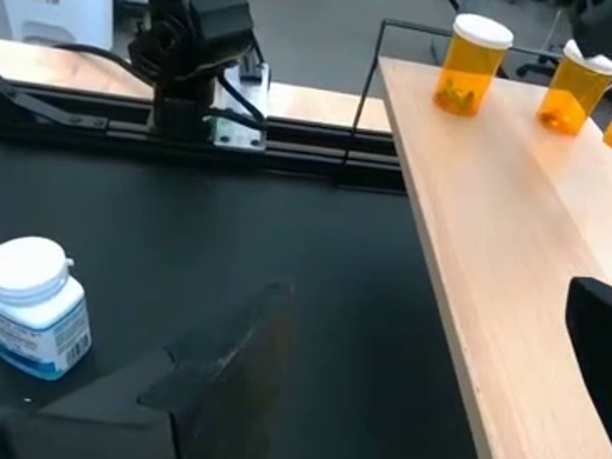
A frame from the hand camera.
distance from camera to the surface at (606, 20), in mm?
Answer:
roughly 236 mm
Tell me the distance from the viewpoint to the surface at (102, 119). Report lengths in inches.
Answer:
roughly 20.9 in
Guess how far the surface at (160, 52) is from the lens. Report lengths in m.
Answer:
roughly 0.476 m
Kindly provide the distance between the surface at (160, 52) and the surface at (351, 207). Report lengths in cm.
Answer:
roughly 22.2 cm
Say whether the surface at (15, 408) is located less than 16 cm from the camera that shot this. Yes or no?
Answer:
no
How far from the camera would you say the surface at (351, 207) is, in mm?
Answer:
roughly 536 mm
